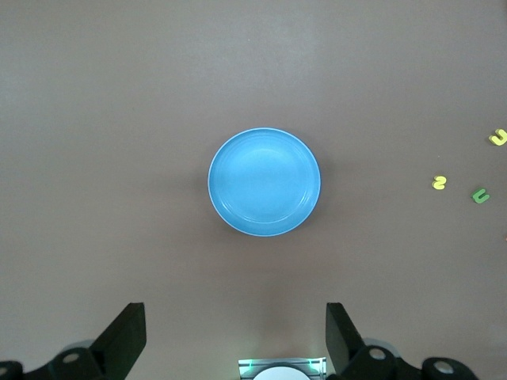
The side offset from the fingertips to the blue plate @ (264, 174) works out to 26 millimetres right.
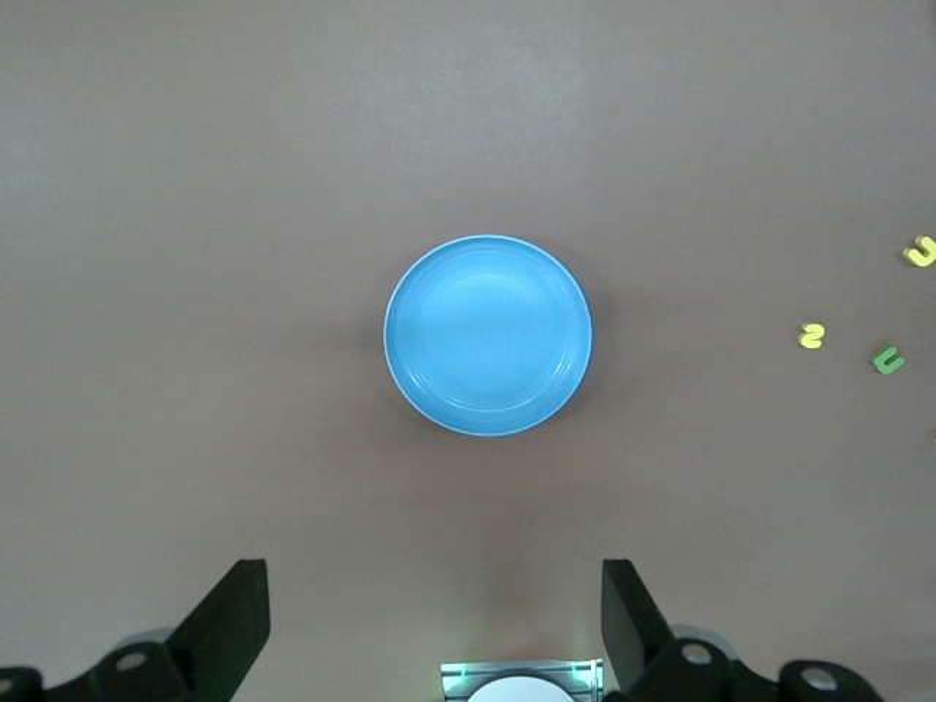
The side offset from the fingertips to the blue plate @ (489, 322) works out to 26 millimetres right.
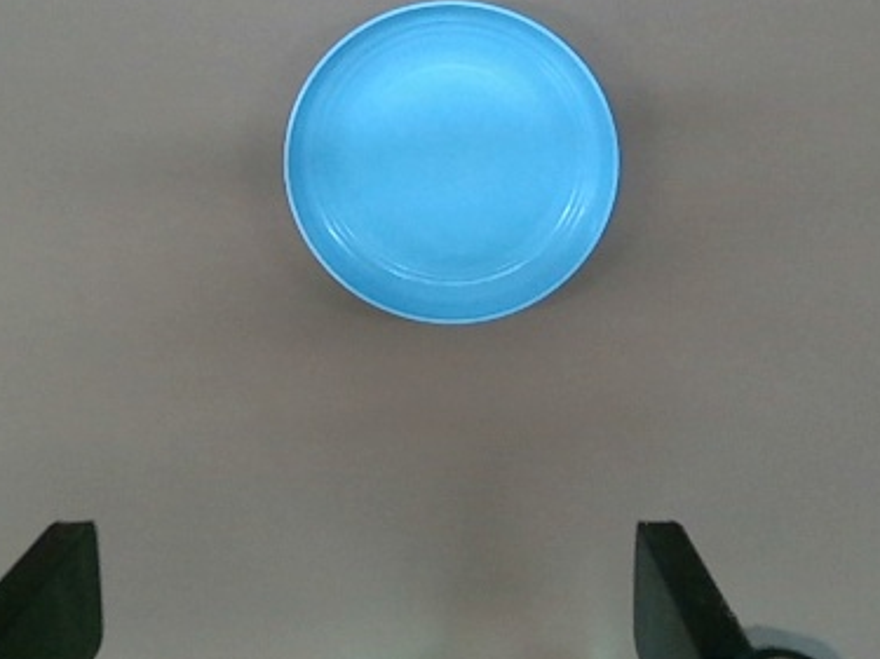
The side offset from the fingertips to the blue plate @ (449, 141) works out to 23 millimetres right.
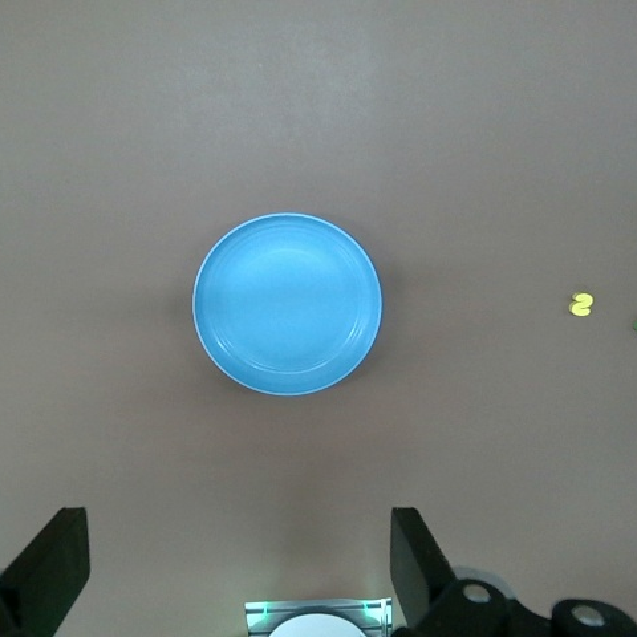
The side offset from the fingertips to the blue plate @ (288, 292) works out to 26 millimetres right.
